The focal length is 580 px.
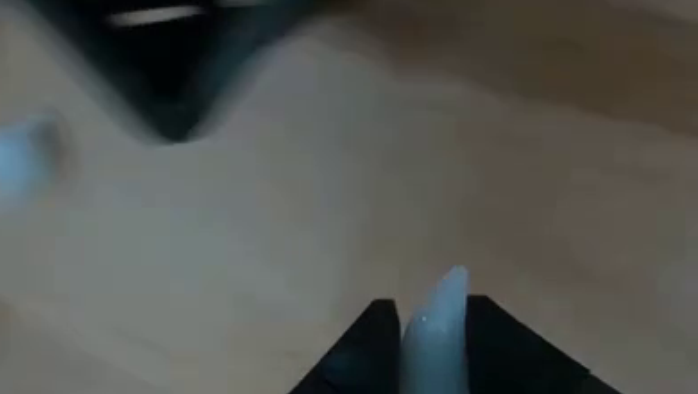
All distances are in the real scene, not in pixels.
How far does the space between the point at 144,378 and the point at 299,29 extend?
0.382 ft

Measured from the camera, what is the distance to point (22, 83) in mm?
166

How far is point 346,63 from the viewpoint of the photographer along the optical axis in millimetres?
127

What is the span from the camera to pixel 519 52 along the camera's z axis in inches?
4.44

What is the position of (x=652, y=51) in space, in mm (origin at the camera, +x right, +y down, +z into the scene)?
(55, -26, 104)

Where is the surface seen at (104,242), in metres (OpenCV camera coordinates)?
(-0.070, 0.013, 0.170)

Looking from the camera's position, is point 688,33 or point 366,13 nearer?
point 688,33

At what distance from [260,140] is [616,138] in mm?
78

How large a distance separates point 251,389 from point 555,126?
10.7 centimetres

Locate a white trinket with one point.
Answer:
(428, 362)

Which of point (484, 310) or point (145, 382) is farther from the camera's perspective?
point (145, 382)

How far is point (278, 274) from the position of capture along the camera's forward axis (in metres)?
0.149

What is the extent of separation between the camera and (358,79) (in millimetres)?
127

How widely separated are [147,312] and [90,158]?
0.046 m

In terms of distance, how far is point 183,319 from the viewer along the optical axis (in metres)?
0.166

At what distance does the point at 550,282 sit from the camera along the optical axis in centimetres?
12.2

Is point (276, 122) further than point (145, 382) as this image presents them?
No

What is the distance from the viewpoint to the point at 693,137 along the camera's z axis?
0.104 meters
